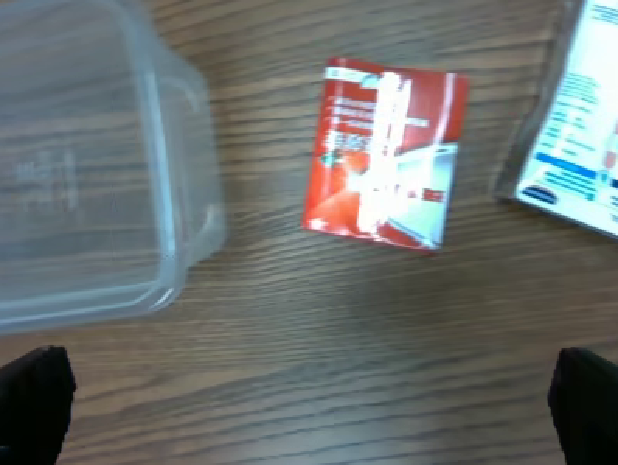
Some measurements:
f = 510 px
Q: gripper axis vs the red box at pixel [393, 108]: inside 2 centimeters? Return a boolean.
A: false
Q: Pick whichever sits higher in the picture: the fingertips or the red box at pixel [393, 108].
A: the red box at pixel [393, 108]
